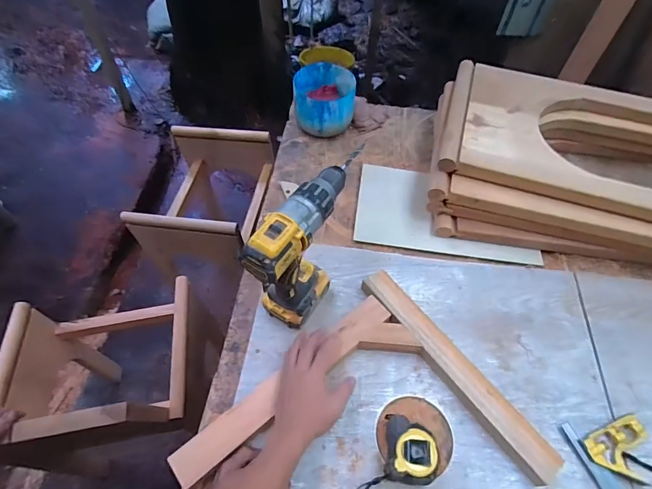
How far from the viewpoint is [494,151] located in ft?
2.621

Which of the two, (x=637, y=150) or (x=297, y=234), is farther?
(x=637, y=150)

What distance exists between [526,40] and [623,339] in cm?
178.5

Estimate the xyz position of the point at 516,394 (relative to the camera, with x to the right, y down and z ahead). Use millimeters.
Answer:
(319, 251, 644)

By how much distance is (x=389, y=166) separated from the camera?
95.9cm

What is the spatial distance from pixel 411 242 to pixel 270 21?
1.718m

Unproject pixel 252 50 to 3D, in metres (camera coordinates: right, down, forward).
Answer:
(-0.408, -1.073, 2.122)

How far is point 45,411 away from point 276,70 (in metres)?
1.938

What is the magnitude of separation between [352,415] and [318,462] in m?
0.084

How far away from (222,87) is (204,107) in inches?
7.26

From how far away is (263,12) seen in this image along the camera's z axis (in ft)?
6.621

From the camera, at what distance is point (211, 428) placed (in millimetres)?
574

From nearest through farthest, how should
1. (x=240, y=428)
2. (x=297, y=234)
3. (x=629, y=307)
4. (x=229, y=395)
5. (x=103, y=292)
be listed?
1. (x=297, y=234)
2. (x=240, y=428)
3. (x=229, y=395)
4. (x=629, y=307)
5. (x=103, y=292)

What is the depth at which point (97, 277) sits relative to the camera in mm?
1918

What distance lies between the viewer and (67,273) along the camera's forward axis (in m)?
1.861

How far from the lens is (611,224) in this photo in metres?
0.767

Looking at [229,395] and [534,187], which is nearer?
[229,395]

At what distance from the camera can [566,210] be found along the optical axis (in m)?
0.787

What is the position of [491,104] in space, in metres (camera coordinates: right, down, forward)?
(0.385, -0.326, 0.896)

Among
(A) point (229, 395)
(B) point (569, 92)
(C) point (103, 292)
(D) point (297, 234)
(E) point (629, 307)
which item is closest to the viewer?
(D) point (297, 234)

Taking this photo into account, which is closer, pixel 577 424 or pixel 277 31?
pixel 577 424

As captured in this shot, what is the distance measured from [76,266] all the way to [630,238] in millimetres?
2139

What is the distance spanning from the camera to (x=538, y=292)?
29.76 inches
